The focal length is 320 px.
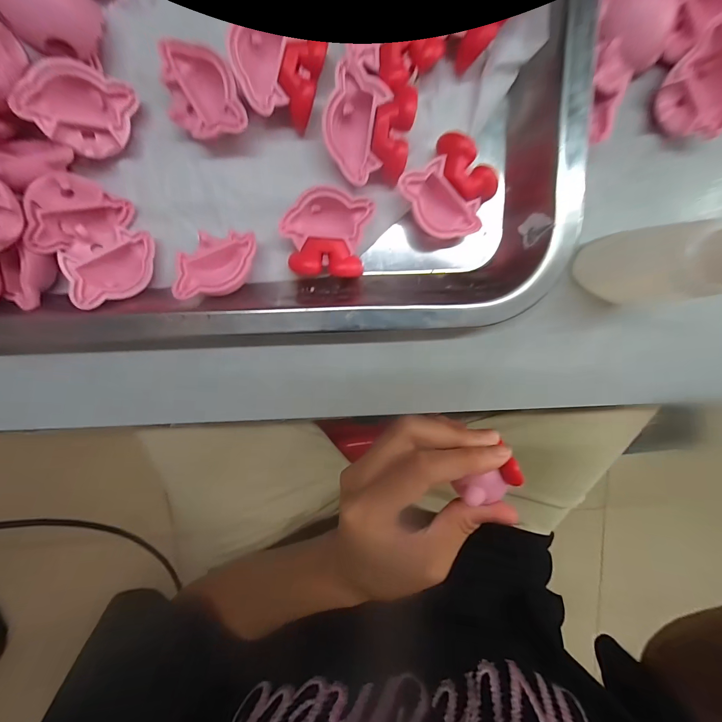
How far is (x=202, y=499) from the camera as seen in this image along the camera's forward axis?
11.78 inches

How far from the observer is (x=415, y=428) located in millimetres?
169

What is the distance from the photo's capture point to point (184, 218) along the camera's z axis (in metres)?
0.140

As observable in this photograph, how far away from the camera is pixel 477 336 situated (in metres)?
0.158

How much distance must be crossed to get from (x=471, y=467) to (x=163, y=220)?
0.177 meters

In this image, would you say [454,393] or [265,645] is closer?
[454,393]

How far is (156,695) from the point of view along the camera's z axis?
0.332 metres

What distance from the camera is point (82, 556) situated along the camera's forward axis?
1.441 meters

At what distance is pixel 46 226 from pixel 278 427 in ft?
0.791

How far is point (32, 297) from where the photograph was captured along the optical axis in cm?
13.0

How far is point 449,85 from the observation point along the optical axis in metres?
0.136

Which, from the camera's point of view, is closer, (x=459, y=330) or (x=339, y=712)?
(x=459, y=330)

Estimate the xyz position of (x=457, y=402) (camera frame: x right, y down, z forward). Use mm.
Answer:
(49, 21, 165)

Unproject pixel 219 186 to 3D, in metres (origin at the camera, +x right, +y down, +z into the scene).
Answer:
(-0.061, -0.075, 0.140)

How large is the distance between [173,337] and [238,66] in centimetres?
11.0

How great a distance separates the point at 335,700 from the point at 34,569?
1.857 metres

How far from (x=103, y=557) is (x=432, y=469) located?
200.5cm

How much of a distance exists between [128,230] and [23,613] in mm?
2007

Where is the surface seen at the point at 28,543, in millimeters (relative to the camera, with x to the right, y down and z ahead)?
(-1326, 729, 1291)

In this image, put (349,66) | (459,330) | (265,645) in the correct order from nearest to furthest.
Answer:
(349,66) → (459,330) → (265,645)

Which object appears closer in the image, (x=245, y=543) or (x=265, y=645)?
(x=245, y=543)

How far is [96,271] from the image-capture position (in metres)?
0.130

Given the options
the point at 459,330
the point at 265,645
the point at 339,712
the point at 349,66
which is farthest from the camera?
the point at 265,645
